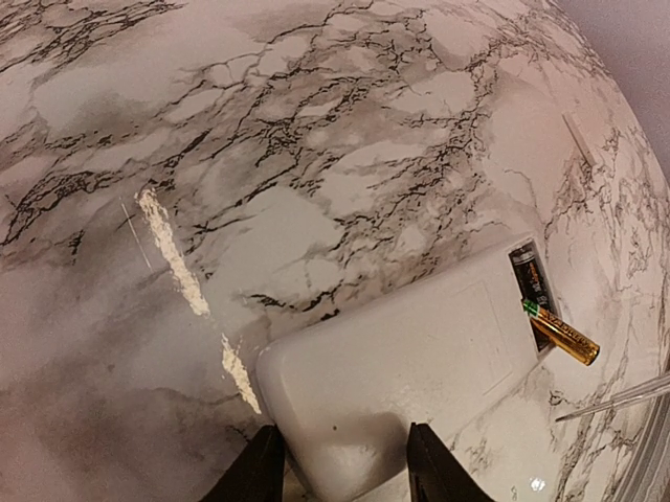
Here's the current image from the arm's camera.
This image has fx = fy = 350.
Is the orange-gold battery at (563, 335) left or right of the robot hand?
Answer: That's right.
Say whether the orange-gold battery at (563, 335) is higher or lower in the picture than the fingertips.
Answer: The orange-gold battery at (563, 335) is higher in the picture.
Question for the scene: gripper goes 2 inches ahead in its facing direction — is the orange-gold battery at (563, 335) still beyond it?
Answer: Nope.
